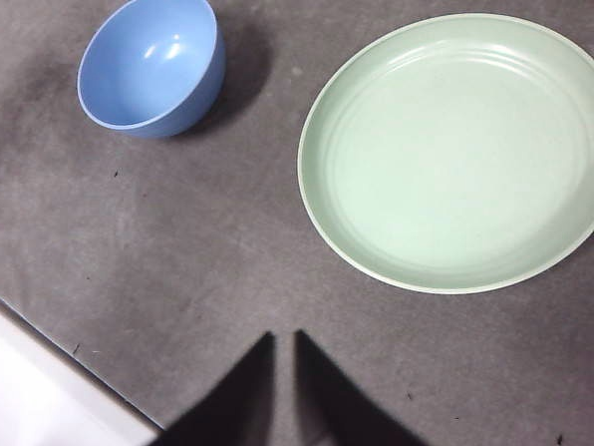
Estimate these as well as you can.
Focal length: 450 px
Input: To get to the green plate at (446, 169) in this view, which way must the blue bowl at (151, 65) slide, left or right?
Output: right
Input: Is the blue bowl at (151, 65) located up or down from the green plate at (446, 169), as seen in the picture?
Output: up
